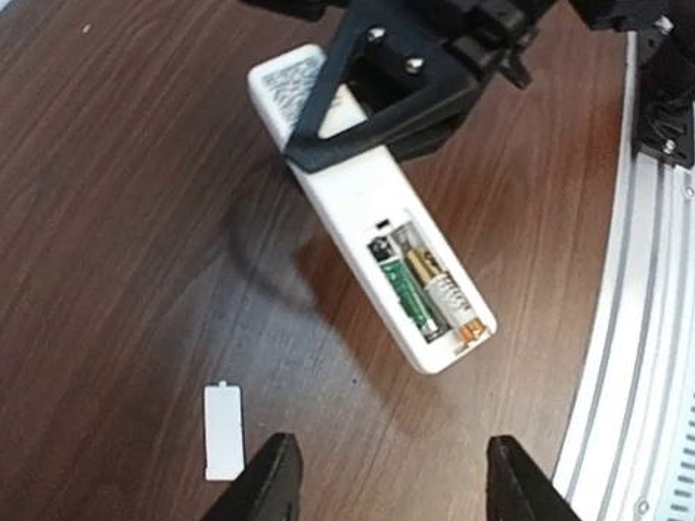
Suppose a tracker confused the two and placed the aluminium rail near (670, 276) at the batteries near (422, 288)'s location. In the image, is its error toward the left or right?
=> left
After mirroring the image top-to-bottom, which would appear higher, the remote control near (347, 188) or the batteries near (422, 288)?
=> the batteries
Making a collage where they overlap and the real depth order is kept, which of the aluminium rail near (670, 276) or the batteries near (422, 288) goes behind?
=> the aluminium rail
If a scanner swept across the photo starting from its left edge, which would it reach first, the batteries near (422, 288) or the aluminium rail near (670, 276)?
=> the batteries
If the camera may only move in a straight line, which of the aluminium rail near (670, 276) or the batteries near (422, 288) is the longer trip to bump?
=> the aluminium rail
